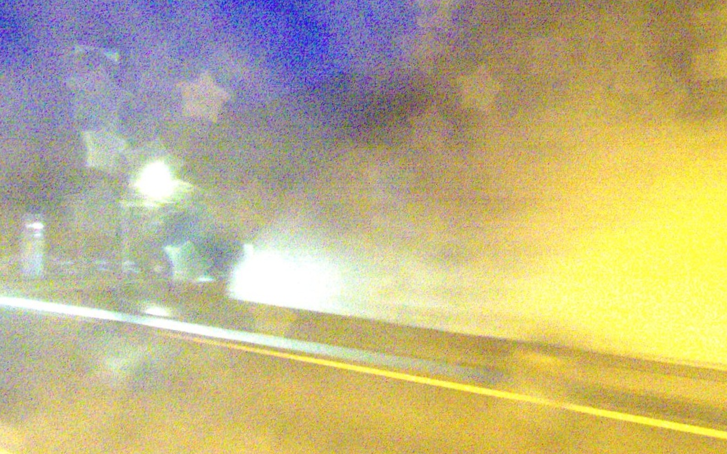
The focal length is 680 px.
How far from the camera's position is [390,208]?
32.9 ft

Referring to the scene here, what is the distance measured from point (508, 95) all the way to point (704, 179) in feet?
8.60

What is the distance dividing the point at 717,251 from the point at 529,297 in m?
2.26

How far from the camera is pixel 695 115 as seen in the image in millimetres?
6444

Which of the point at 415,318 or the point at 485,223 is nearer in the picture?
the point at 485,223

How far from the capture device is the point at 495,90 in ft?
27.2

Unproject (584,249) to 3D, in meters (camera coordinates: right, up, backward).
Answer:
(2.47, -0.24, -7.39)

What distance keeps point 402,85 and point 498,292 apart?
3.23 metres

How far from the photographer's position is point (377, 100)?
402 inches

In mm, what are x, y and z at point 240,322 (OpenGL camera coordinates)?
(-2277, -1743, -13173)

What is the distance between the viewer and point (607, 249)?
23.5 feet

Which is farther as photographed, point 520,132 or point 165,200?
point 165,200

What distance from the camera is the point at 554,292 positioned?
24.9 ft

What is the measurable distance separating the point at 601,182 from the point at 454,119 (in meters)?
2.34

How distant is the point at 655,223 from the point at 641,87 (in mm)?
1389

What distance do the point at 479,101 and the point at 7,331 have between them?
25.0ft

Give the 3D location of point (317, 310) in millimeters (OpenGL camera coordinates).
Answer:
(-715, -1316, -11182)

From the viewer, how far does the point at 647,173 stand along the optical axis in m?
6.82

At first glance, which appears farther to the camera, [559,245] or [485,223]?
[485,223]

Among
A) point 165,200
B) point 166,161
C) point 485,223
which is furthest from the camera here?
point 166,161

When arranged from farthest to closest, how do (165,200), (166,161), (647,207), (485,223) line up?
(166,161) → (165,200) → (485,223) → (647,207)

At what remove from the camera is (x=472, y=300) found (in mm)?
8582

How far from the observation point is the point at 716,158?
623cm
